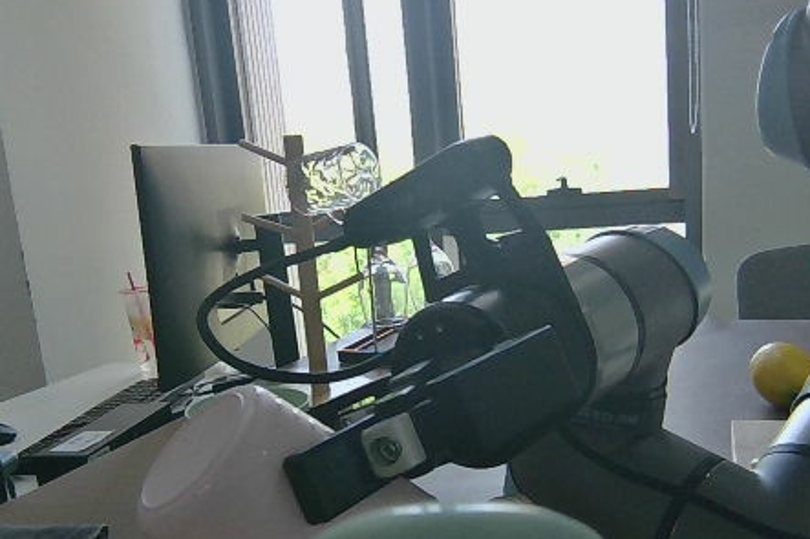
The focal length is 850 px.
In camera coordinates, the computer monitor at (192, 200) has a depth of 1206mm.
